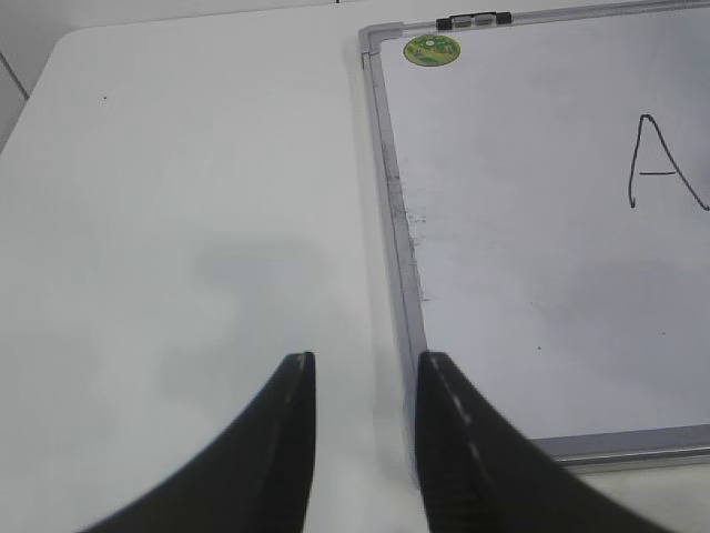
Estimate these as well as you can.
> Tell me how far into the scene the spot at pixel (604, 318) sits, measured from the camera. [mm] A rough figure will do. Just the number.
347
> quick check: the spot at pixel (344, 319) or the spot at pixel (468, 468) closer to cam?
spot at pixel (468, 468)
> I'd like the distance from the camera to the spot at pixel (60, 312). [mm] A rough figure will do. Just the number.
384
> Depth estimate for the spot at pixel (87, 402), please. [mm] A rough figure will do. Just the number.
340
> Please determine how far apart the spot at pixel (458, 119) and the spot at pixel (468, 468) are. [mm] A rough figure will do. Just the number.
435
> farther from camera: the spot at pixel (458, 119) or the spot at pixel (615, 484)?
spot at pixel (458, 119)
